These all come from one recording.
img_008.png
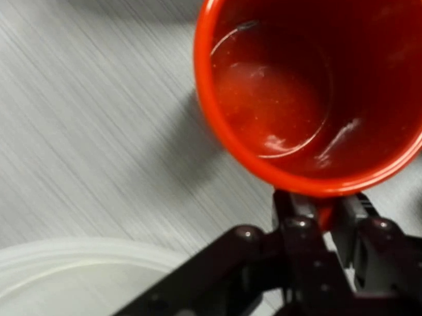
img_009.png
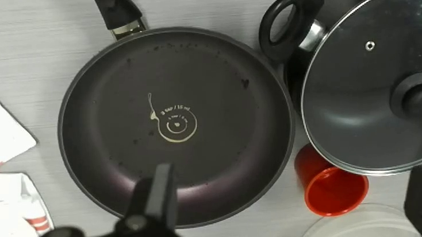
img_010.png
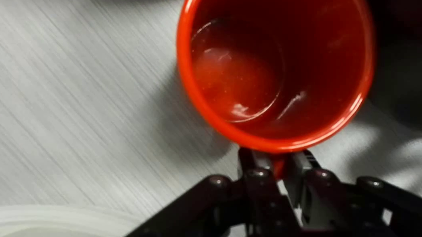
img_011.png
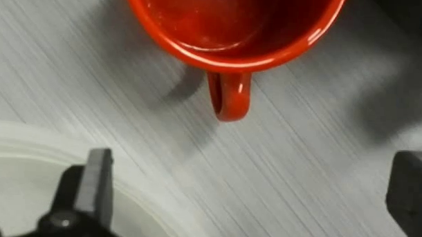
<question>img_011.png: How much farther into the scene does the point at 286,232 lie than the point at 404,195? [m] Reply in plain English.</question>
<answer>With the point at 404,195 set to zero depth, the point at 286,232 sits at 0.14 m.</answer>
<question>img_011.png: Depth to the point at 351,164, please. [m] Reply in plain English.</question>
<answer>The depth of the point at 351,164 is 0.30 m.</answer>
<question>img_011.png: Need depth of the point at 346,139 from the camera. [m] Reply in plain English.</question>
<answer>The point at 346,139 is at a depth of 0.30 m.</answer>
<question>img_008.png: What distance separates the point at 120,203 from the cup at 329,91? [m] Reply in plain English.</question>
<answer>The distance separating the point at 120,203 and the cup at 329,91 is roughly 0.15 m.</answer>
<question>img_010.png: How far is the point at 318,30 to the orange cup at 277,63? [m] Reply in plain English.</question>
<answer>Measured point to point, the point at 318,30 and the orange cup at 277,63 are 0.05 m apart.</answer>
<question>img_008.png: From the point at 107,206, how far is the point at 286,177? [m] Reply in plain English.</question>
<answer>Straight-line distance, the point at 107,206 to the point at 286,177: 0.15 m.</answer>
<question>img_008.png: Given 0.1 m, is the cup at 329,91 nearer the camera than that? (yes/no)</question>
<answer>no</answer>
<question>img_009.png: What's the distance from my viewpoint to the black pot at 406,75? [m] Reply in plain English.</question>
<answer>The picture puts the black pot at 406,75 at a depth of 0.49 m.</answer>
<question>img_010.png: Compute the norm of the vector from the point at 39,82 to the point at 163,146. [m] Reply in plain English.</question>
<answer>Taking depth into account, the point at 39,82 and the point at 163,146 are 0.09 m apart.</answer>
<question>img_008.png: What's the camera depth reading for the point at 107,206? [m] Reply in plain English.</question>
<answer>From where the picture was taken, the point at 107,206 is about 0.25 m away.</answer>
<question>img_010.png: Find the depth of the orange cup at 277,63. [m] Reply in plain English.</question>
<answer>The picture puts the orange cup at 277,63 at a depth of 0.21 m.</answer>
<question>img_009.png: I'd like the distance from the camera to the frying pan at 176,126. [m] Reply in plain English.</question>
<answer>Along the camera's viewing axis, the frying pan at 176,126 is 0.62 m out.</answer>
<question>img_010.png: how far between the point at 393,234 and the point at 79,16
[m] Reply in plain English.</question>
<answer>From the point at 393,234 to the point at 79,16 it is 0.22 m.</answer>
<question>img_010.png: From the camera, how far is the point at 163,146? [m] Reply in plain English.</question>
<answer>Along the camera's viewing axis, the point at 163,146 is 0.21 m out.</answer>
